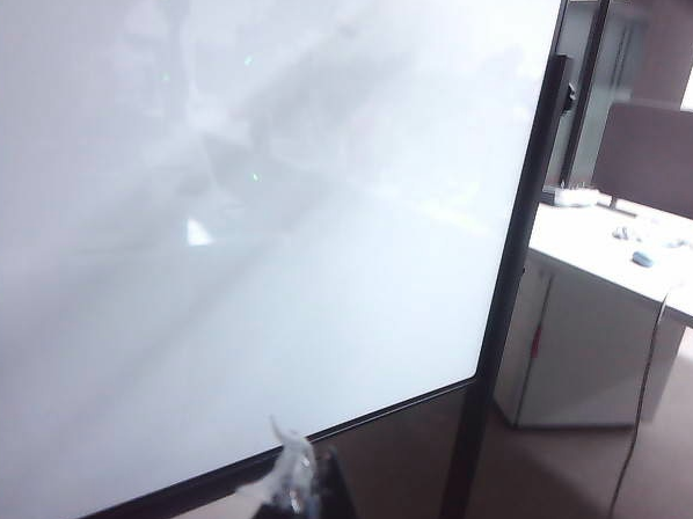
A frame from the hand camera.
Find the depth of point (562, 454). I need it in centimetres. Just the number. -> 176.8
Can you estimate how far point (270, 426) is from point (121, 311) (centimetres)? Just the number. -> 23.3
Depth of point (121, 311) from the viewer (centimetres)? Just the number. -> 46.8
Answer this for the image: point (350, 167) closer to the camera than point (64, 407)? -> no
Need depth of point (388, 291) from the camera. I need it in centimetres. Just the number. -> 64.4
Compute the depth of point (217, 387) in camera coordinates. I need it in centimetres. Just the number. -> 55.1
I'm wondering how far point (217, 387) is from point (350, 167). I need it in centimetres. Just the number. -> 26.6
